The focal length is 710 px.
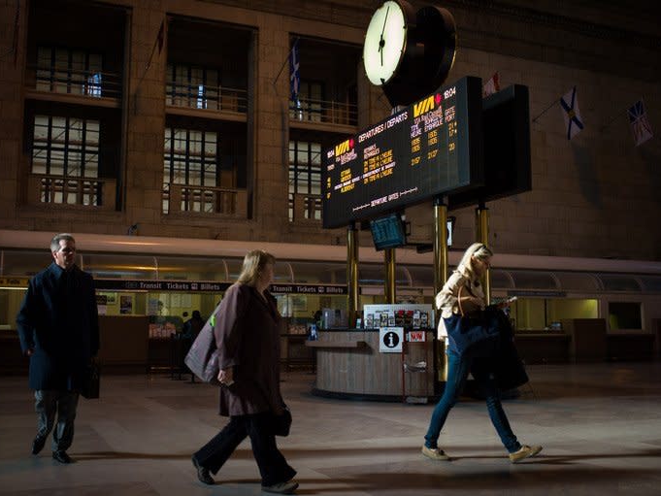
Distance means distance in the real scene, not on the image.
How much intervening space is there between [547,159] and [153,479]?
26305 millimetres

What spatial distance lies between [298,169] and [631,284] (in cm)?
1326

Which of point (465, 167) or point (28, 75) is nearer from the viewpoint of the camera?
point (465, 167)

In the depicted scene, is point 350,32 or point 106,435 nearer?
point 106,435

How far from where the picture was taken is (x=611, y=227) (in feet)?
98.7

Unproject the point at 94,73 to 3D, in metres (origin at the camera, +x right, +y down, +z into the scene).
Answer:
(-7.94, -5.88, 23.87)

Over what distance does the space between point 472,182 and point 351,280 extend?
14.1ft

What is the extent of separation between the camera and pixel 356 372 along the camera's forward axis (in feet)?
40.7

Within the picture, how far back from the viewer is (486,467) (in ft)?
20.6

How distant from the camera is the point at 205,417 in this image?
975cm

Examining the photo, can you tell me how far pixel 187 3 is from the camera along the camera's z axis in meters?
24.0

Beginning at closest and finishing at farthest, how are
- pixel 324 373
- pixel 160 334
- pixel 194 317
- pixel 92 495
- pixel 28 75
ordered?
pixel 92 495 → pixel 324 373 → pixel 194 317 → pixel 160 334 → pixel 28 75

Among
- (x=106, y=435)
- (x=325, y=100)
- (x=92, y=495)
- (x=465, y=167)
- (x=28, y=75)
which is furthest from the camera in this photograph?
(x=325, y=100)

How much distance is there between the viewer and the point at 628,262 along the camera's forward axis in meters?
27.8

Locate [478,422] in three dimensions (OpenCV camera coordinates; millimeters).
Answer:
(1900, 2252, 9245)

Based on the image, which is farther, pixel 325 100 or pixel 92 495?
pixel 325 100

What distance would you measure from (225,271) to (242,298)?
15987 mm

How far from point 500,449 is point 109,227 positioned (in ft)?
58.3

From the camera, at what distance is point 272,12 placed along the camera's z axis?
25.3 metres

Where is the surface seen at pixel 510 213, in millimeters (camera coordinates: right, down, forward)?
(7060, -1375, 28250)

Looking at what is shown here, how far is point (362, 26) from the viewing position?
26625 millimetres

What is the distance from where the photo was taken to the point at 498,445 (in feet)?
24.5

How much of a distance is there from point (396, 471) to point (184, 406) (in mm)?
5922
